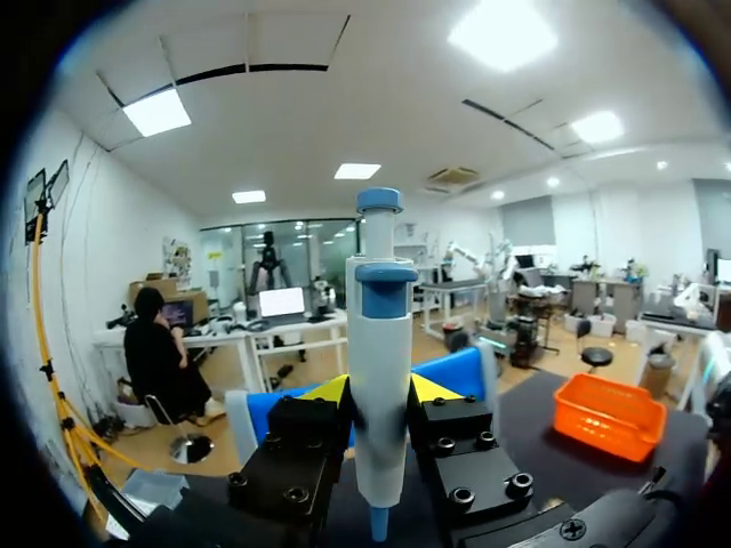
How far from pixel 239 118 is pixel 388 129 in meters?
1.620

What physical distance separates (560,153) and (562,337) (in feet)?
8.686

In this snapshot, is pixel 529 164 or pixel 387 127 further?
pixel 529 164

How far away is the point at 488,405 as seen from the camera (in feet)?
0.835

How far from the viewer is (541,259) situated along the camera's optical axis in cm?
467.4

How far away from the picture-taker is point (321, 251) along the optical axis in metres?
5.827

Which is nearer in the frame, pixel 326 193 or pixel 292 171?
pixel 292 171

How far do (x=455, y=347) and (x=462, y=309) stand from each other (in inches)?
137.35

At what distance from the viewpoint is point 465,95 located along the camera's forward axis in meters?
1.591

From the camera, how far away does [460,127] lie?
7.199ft

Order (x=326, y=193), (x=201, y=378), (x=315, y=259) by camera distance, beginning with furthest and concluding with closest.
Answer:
(x=315, y=259) > (x=326, y=193) > (x=201, y=378)

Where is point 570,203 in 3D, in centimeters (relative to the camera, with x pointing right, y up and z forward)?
(412.7, 175.3, 374.3)

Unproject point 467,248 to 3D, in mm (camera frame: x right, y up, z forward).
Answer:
(2141, 886, 5430)

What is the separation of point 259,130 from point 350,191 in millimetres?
2716

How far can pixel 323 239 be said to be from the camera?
5.840 metres

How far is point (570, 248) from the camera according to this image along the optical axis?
3925 mm

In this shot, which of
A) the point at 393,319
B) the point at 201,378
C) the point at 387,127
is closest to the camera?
the point at 393,319

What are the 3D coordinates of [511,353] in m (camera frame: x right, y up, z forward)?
(1.438, -0.727, 2.257)

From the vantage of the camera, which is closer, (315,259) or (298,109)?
(298,109)

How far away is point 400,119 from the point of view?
2.095 m

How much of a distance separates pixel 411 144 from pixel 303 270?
3.969m

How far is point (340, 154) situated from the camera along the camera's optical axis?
2.920m

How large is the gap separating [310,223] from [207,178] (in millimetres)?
3082
